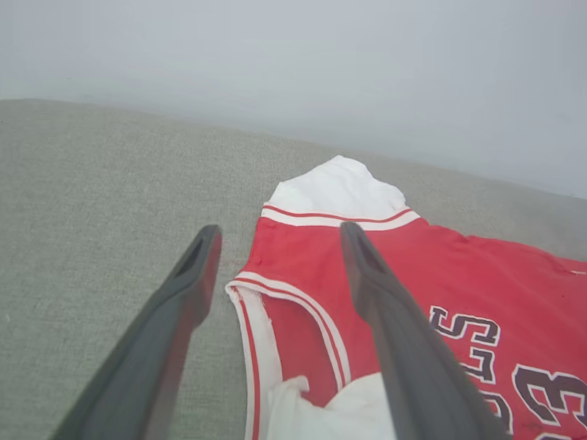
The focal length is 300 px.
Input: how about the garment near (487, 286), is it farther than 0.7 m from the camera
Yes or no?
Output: no
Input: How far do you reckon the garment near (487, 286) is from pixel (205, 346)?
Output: Roughly 0.263 m.
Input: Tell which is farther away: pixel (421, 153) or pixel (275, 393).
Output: Pixel (421, 153) lies farther out.
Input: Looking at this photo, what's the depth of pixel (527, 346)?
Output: Roughly 0.259 m.
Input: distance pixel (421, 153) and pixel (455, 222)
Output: Around 0.318 m.
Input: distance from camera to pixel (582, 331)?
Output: Close to 0.284 m.
